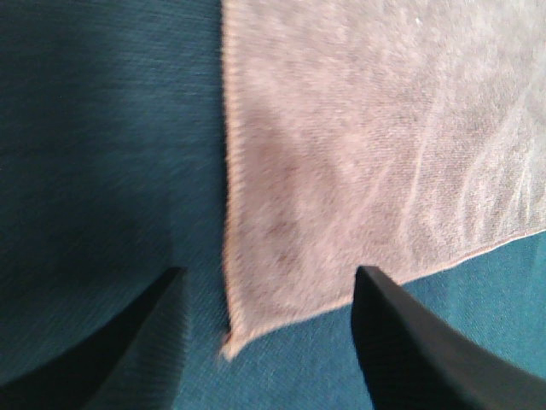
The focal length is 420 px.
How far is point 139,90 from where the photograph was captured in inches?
4.79

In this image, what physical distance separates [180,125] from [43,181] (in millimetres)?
41

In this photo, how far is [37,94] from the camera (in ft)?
0.353

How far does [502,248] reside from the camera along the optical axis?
0.269 metres

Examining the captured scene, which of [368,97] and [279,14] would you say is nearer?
[279,14]

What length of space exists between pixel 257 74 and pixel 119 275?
0.257 ft

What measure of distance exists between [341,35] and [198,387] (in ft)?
0.457

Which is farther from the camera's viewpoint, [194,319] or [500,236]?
[500,236]

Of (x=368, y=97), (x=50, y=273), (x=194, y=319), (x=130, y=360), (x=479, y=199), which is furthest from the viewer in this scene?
(x=479, y=199)

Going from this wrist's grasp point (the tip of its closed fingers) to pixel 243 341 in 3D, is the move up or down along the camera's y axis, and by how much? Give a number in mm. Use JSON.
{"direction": "down", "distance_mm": 24}

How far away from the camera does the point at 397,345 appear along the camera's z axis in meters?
0.088

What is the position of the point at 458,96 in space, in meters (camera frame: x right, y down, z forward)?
(0.096, -0.046, 0.218)

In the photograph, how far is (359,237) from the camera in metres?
0.184

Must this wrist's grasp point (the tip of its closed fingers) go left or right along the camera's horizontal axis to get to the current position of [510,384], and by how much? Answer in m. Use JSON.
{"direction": "right", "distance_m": 0.037}

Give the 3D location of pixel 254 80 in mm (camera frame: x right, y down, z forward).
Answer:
(-6, -36, 144)

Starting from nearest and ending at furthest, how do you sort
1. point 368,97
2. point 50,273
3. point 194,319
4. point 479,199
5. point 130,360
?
point 130,360, point 50,273, point 194,319, point 368,97, point 479,199

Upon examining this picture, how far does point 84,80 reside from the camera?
0.113 meters

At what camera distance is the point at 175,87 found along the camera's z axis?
12.8 cm

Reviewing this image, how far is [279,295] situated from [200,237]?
42mm

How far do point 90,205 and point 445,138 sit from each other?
0.172 meters

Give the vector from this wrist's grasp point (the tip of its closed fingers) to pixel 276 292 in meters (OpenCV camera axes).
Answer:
(0.002, 0.008, 0.038)

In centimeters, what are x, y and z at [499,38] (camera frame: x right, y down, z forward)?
(12.6, -8.2, 23.6)

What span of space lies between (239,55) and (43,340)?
0.102 metres

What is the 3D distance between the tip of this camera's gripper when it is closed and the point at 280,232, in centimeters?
4.0

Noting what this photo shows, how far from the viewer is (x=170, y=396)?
0.335ft

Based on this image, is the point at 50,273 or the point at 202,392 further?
the point at 202,392

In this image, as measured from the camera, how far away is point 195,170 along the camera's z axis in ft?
0.441
